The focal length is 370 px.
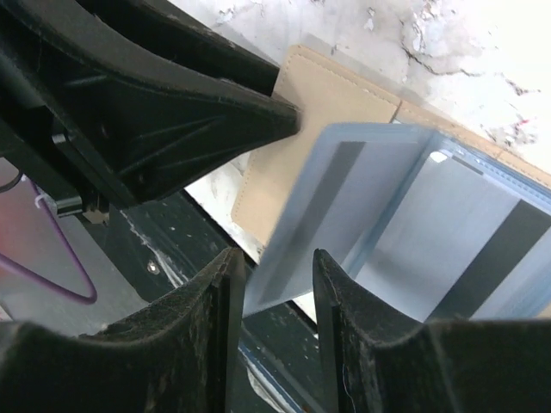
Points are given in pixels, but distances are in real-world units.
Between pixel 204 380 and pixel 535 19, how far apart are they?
0.152 metres

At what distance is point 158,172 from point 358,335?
4.97 inches

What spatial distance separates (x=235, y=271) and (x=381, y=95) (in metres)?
0.096

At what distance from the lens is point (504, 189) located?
0.135m

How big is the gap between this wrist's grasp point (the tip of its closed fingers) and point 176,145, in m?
0.062

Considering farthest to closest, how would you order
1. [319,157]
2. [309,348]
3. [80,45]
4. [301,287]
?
[309,348]
[301,287]
[319,157]
[80,45]

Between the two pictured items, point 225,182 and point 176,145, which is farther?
point 225,182

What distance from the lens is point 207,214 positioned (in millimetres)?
260

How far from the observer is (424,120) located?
0.151 meters

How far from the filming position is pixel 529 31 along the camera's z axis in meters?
0.125

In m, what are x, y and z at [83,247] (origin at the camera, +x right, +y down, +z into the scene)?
(-0.193, 0.041, 0.382)

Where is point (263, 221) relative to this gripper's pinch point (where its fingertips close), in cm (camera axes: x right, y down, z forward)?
(-0.7, -1.1, 6.1)

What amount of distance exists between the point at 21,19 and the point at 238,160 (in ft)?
0.460

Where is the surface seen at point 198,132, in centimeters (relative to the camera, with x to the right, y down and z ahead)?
(-3.1, -3.0, 15.4)

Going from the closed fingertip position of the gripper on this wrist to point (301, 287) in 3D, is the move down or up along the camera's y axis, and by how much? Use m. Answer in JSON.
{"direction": "down", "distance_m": 0.019}

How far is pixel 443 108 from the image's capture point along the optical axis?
0.148 meters

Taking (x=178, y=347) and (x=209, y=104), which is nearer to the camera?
(x=178, y=347)

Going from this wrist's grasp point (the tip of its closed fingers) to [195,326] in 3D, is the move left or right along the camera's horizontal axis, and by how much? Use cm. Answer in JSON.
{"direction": "left", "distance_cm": 1.8}

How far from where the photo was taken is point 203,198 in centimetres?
25.3

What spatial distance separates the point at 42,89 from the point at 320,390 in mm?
215

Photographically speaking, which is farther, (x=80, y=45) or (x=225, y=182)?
(x=225, y=182)

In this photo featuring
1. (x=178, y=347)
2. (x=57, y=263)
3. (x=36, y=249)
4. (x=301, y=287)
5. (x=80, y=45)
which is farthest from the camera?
(x=36, y=249)

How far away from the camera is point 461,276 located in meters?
0.150

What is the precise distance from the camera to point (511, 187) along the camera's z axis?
0.440ft

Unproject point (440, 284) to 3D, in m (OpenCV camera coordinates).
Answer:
(0.071, 0.033, 0.157)

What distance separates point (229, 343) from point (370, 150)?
3.20 inches

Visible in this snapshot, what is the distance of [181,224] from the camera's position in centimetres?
27.7
